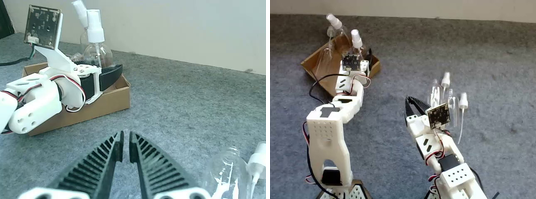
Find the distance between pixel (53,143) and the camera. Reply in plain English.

That's 9.8in.

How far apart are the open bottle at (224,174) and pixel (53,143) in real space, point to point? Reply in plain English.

I'd say 8.4in.

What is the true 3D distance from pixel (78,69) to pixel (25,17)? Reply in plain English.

Roughly 20.1in.

